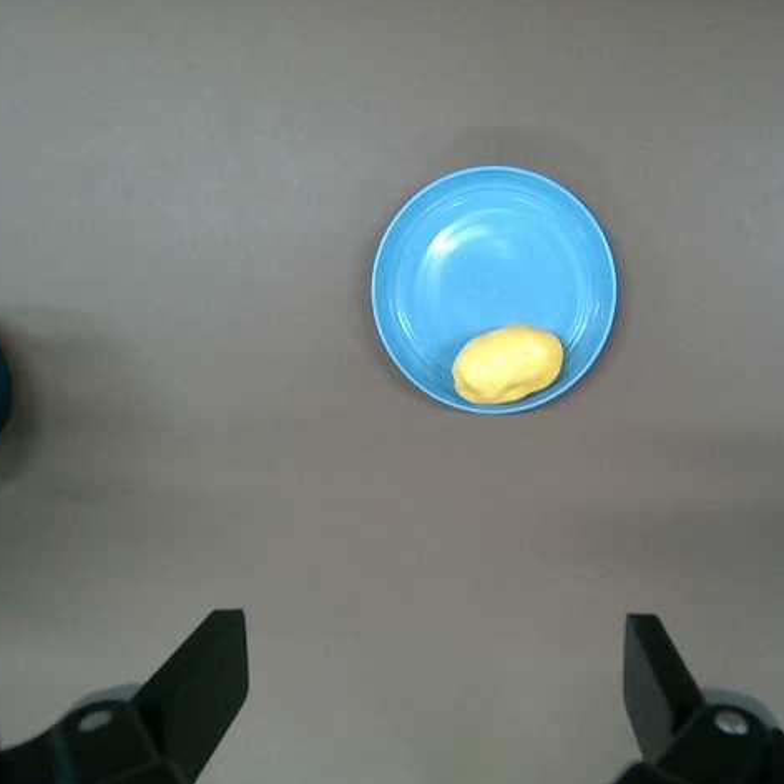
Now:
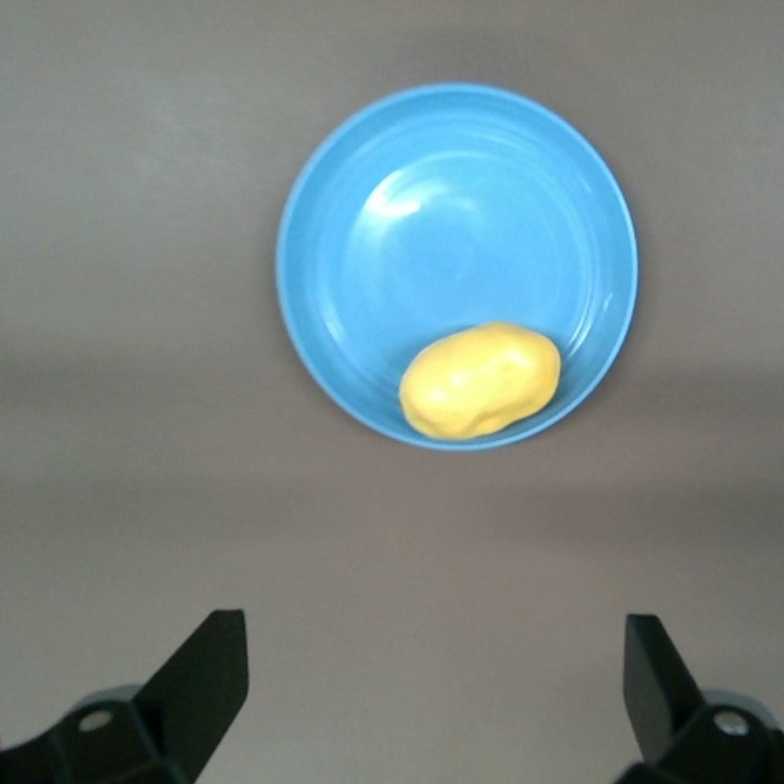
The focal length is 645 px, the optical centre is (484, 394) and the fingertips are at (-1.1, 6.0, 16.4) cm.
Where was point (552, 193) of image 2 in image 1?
[559, 238]
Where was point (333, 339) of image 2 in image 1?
[404, 334]
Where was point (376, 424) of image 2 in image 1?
[432, 393]
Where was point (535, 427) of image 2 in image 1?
[545, 398]
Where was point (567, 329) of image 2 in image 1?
[568, 330]
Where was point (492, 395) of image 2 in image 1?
[517, 371]
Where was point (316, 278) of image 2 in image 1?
[395, 291]
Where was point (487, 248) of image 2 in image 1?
[514, 274]
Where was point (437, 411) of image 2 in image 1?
[479, 381]
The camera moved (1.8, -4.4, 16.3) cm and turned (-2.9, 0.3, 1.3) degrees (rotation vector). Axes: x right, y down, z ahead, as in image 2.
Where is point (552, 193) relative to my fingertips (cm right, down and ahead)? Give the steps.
Same point in image 1: (559, 238)
Lens distortion: small
Corrected for the turn = (559, 238) rotated by (2.9, -0.3, -1.3) degrees = (553, 201)
Shift in y = 201 - 193 = 8 px, too small to triangulate
Estimated depth ≈ 36.2 cm
Right of the camera = (x - centre x) * depth / focal length = (552 - 484) * 36.2 / 645 = 3.8 cm
Down from the camera = (y - centre y) * depth / focal length = (193 - 394) * 36.2 / 645 = -11.3 cm
From the fingertips = (right, down, depth) - fingertips = (3.8, -11.3, 36.2) - (-1.1, 6.0, 16.4) = (4.9, -17.3, 19.8) cm
Would the fingertips close on that exact spot? no
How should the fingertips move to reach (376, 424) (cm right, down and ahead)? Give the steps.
Same point in image 1: (432, 393)
Lens distortion: small
Corrected for the turn = (432, 393) rotated by (2.9, -0.3, -1.3) degrees = (428, 362)
Shift in y = 362 - 424 = -62 px
Pixels from centre = 362 - 394 = -32 px
Depth = (focal length * move down - pixels from centre * move ahead) / shift = (645 * (-4.4) - (-32) * 16.3) / (-62) = (-2838 - (-521.6)) / (-62) = -2316.4 / (-62) = 37.4 cm
Right of the camera = (x - centre x) * depth / focal length = (376 - 484) * 37.4 / 645 = -6.3 cm
Down from the camera = (y - centre y) * depth / focal length = (424 - 394) * 37.4 / 645 = 1.7 cm
From the fingertips = (right, down, depth) - fingertips = (-6.3, 1.7, 37.4) - (-1.1, 6.0, 16.4) = (-5.2, -4.3, 21.0) cm
Would the fingertips close on that exact spot? no
